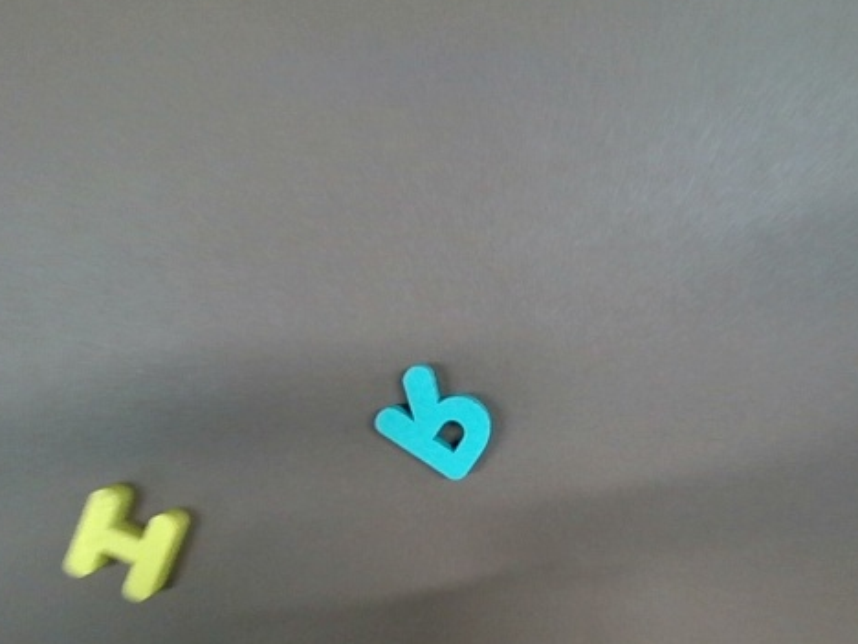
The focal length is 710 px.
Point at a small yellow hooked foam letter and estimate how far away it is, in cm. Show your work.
Location: (109, 536)
Opposite edges: (80, 522), (174, 562)
Apparent size = √((174 − 80)² + (562 − 522)²) = 102 px
True size ≈ 3.2 cm
Depth = focal length × true size ÷ apparent size = 710 × 3.2 ÷ 102 = 22.3 cm
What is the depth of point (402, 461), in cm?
23.7
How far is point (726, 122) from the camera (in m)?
0.221
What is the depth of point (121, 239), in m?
0.224
